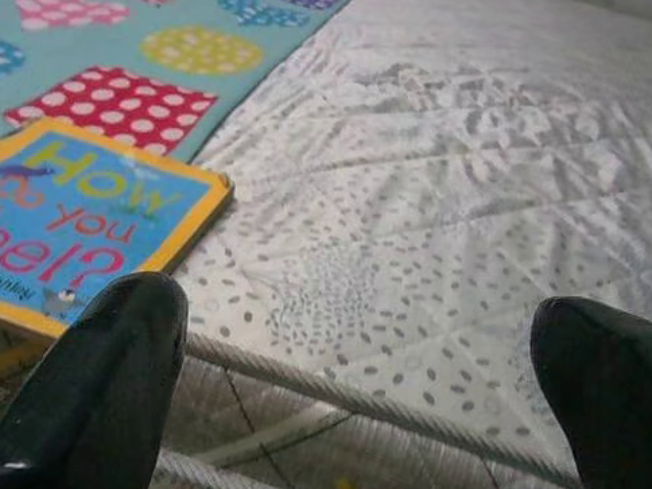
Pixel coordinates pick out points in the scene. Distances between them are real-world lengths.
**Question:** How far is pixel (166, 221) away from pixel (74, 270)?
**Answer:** Approx. 0.070 m.

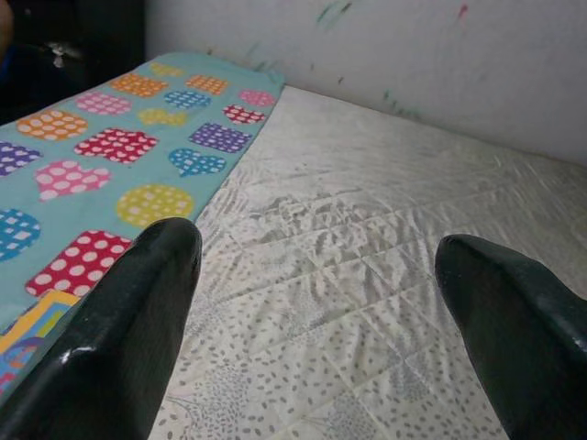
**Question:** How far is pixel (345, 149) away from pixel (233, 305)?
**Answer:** Approx. 0.657 m.

